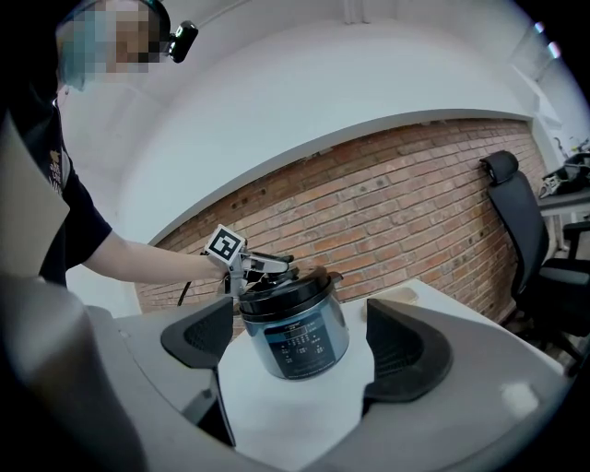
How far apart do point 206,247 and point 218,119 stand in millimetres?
857

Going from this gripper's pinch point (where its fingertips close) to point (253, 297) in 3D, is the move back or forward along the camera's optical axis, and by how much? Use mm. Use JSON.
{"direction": "forward", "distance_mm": 162}

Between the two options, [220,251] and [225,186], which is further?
[225,186]

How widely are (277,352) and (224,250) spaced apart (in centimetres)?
23.7

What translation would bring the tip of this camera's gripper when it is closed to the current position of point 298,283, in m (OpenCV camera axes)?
(0.010, 0.050, 0.168)

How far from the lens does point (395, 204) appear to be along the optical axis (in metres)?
0.525

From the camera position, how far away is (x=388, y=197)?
0.533 meters

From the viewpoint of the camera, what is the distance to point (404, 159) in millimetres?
511

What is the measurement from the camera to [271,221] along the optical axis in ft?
2.200

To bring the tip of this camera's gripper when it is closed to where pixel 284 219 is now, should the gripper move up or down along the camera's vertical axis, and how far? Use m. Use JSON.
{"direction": "up", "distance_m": 0.115}

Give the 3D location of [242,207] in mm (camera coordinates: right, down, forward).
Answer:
(-291, -135, 719)

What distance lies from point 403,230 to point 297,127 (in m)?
0.623

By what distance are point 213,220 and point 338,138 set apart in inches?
31.63

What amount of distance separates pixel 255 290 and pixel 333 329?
0.193 metres

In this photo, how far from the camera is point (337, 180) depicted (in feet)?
1.948

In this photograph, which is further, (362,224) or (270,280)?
(362,224)

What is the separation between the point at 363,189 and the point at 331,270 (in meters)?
0.383

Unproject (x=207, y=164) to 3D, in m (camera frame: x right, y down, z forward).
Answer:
(-0.474, -0.365, 0.626)

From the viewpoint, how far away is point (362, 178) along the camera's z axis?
565 mm

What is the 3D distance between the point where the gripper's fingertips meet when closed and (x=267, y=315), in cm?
17.6

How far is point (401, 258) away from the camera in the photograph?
509 millimetres

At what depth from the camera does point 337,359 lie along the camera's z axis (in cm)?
24.7

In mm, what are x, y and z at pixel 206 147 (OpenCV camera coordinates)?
(-521, -494, 642)

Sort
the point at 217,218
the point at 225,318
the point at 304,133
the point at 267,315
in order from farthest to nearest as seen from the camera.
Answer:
the point at 217,218 → the point at 304,133 → the point at 267,315 → the point at 225,318

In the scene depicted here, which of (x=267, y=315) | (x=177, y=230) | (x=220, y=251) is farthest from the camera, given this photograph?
(x=177, y=230)

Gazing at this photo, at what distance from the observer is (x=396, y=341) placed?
50 millimetres

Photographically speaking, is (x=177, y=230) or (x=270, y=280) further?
(x=177, y=230)
